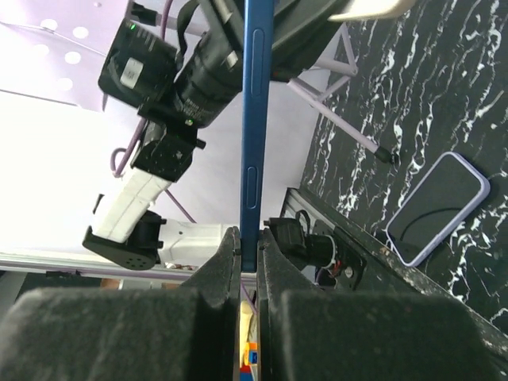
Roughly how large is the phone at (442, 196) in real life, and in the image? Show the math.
Actual size ≈ 15.5 cm
Endpoints: (393, 249), (472, 166)
Apparent size = √((472 − 393)² + (249 − 166)²) = 115 px
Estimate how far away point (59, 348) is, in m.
0.030
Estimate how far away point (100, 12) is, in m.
0.455
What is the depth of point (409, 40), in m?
0.501
